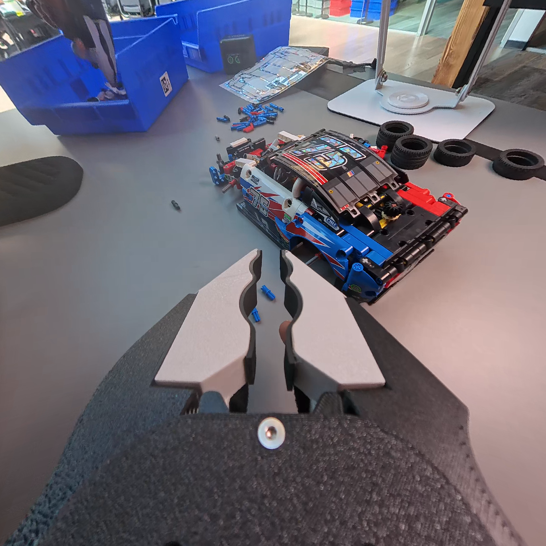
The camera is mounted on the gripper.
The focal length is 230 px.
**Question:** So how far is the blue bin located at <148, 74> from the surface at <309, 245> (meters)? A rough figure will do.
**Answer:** roughly 0.43 m

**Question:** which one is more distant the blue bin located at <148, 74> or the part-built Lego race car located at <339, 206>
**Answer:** The blue bin is further.

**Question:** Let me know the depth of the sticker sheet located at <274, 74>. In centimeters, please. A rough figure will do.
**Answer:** I'd estimate 48 cm.

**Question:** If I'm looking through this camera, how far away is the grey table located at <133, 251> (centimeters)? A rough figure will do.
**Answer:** Depth: 25 cm.

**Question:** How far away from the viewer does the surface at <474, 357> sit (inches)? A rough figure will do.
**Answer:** That's 6 in.

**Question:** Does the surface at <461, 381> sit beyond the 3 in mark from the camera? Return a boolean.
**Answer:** true

